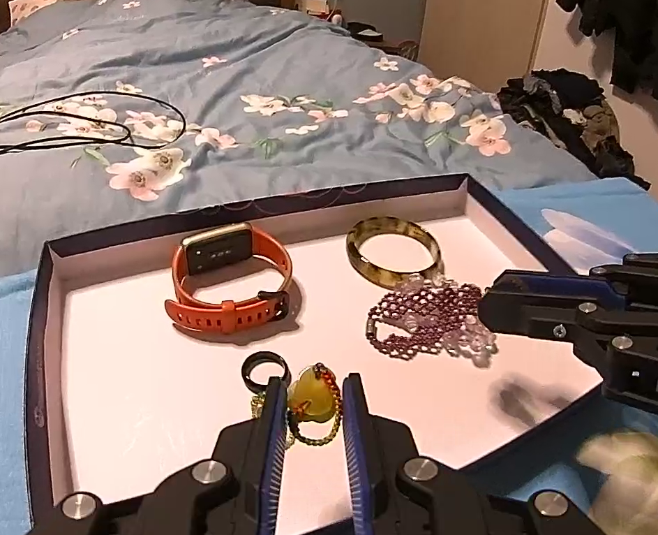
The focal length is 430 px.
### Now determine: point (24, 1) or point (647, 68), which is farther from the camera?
Point (24, 1)

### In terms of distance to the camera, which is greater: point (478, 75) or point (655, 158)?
Point (478, 75)

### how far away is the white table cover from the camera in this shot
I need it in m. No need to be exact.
Can't see any white table cover

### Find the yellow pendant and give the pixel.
(310, 394)

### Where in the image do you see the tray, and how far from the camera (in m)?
(52, 274), 0.21 metres

